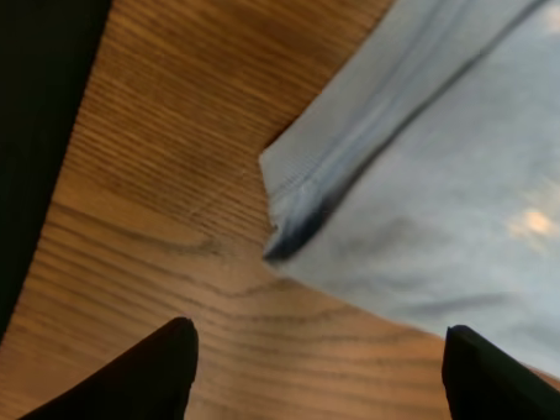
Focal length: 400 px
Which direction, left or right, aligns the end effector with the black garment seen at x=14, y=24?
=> left
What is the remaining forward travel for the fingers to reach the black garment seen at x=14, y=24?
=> 8.9 centimeters
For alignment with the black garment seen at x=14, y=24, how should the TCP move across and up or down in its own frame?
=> 11.3 centimeters to the left, 6.6 centimeters up
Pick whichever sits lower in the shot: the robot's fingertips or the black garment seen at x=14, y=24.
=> the robot's fingertips
